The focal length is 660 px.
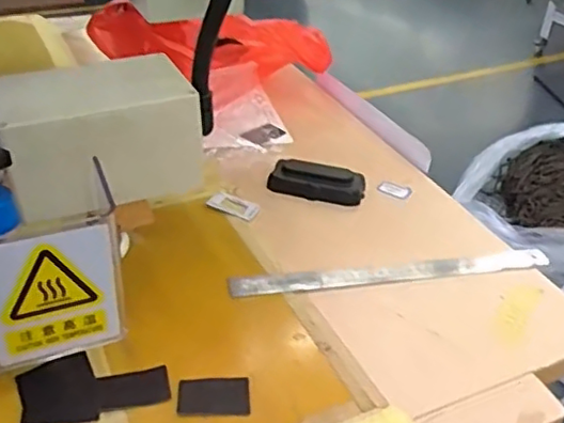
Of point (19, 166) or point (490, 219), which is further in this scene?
point (490, 219)

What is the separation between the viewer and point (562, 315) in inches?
23.85

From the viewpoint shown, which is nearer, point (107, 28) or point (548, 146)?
point (107, 28)

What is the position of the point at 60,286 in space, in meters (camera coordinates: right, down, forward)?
(-0.144, 0.049, 0.428)

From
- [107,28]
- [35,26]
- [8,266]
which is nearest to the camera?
[8,266]

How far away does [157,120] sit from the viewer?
1.685 ft

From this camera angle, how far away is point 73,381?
501 millimetres

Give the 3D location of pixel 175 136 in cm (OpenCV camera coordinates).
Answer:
(-8.8, -6.2, 54.1)

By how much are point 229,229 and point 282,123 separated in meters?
0.243

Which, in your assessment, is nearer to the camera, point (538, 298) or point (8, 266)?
point (8, 266)

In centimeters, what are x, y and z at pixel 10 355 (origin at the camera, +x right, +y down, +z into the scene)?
(-18.1, 9.6, 44.1)

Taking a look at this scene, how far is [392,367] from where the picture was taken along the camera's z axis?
21.79 inches

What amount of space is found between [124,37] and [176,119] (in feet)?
1.154

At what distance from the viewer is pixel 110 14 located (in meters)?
0.860

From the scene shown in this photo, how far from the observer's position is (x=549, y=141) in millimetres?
2214

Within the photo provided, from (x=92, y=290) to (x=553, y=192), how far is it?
1.823 m

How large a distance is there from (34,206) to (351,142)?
522 millimetres

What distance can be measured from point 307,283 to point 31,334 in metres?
0.266

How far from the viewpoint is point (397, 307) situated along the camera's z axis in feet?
1.993

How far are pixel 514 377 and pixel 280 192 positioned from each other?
0.323 metres

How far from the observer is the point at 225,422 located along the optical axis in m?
0.490

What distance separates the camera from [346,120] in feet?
3.195

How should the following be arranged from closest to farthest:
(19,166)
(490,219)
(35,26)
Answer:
(19,166), (35,26), (490,219)
